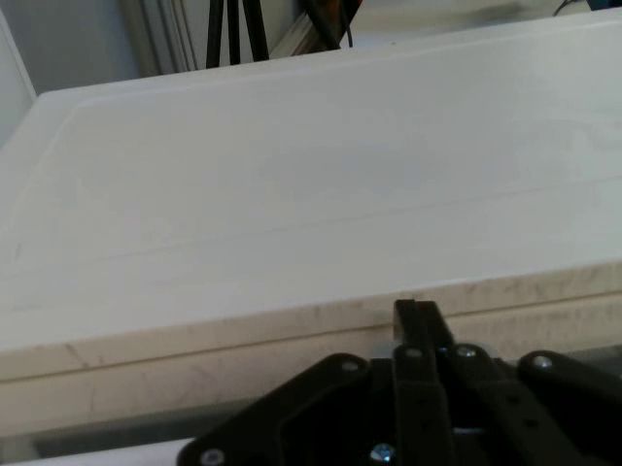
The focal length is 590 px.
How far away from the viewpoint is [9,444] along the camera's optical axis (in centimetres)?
25.6

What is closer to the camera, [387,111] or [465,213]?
[465,213]

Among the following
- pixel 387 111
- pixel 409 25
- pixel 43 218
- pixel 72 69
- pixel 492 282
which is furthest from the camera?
pixel 409 25

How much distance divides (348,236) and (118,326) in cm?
10.5

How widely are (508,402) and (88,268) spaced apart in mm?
211

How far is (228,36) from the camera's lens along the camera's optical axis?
83.9 cm

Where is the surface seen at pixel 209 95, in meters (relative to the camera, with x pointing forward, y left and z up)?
(0.439, 0.076, 0.102)

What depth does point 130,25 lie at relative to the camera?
97.6 cm

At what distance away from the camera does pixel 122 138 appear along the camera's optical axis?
1.285 feet

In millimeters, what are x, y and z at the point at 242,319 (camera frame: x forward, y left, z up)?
(232, 27, -35)

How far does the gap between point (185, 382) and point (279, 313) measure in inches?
2.01

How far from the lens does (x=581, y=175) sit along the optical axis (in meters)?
0.284

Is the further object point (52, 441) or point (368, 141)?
point (368, 141)

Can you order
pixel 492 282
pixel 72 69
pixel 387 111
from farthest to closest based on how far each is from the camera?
1. pixel 72 69
2. pixel 387 111
3. pixel 492 282

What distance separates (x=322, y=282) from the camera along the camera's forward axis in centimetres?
24.1

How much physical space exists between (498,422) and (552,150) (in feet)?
0.763

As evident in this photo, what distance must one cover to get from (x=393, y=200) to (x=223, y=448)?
0.645ft

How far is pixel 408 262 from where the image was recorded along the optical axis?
24.5cm

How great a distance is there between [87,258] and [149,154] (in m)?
0.107

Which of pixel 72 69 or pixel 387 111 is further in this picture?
pixel 72 69

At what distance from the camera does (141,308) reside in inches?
9.53

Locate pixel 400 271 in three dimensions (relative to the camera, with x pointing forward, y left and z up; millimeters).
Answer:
(241, -37, -16)

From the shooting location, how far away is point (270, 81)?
1.473 feet
